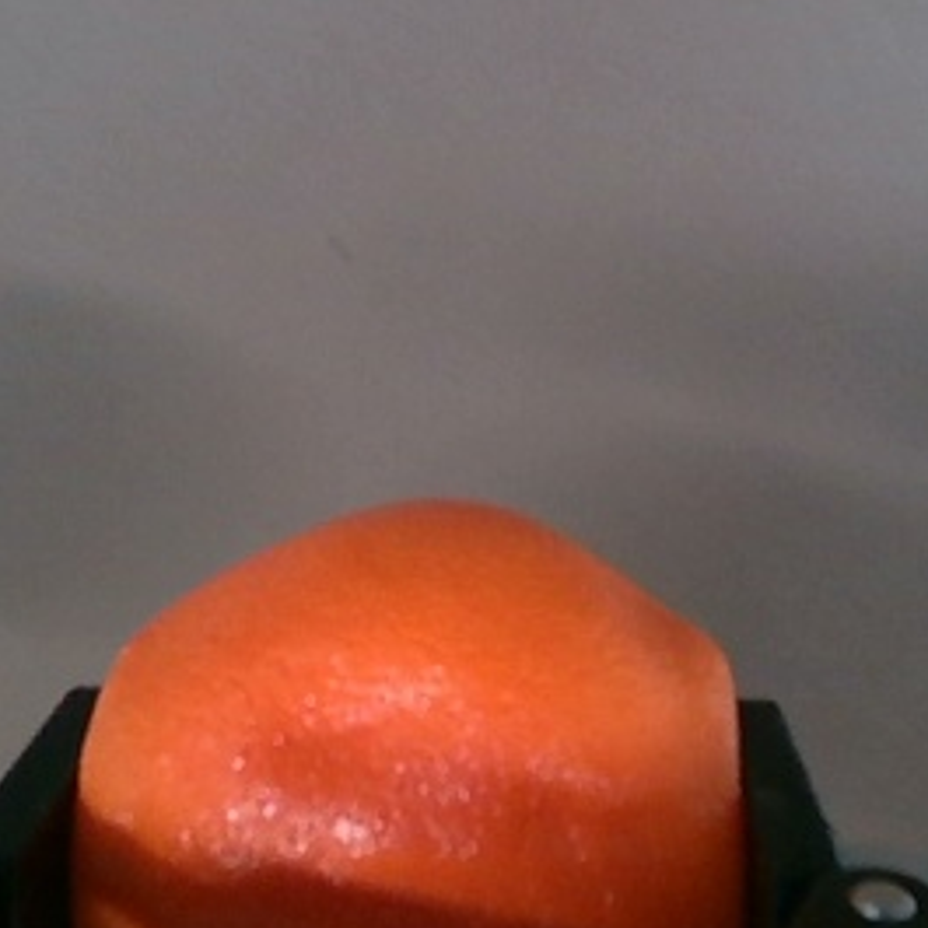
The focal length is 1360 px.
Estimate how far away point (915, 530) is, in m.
0.30
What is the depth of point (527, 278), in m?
0.29
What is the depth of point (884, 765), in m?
0.32
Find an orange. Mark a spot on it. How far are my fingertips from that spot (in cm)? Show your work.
Where the fingertips would meet: pixel (423, 801), depth ~ 16.4 cm
Orange: pixel (414, 824), depth ~ 12.2 cm
Ahead = object depth - fingertip depth = 12.2 - 16.4 = -4.2 cm
Right of the fingertips ~ 0.2 cm
Down from the fingertips ~ -1.4 cm
Total distance = sqrt(ahead**2 + right**2 + down**2) = sqrt((-4.2)**2 + 0.2**2 + (-1.4)**2) = 4.4 cm
